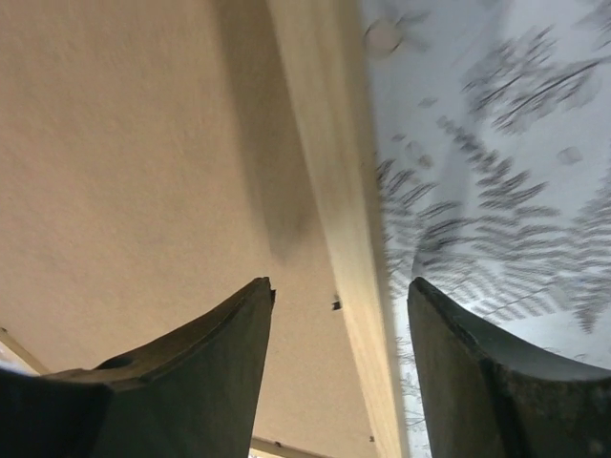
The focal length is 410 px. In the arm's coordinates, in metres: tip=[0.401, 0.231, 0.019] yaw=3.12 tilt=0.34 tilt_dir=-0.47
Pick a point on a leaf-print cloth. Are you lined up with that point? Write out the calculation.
Leaf-print cloth: at (558, 105)
Going straight down, the gripper lands at: (342, 276)
Error right in the picture ≈ 0.054 m
Error up in the picture ≈ 0.069 m
Picture right, in the arm's axes = (cos(yaw), sin(yaw)) = (cos(3.12), sin(3.12)) = (-1.000, 0.022)
Picture up, in the arm's axes = (-sin(yaw), cos(yaw)) = (-0.022, -1.000)
Move = error right · picture right + error up · picture up = 0.054 · (-1.000, 0.022) + 0.069 · (-0.022, -1.000) = (-0.056, -0.068) m
Goal = tip + move = (0.401, 0.231) + (-0.056, -0.068) = (0.345, 0.163) m
Distance to move = √((-0.056)² + (-0.068)²) = 0.088 m
Lined up (within 0.02 m)? 0.088 ≥ 0.02, so no
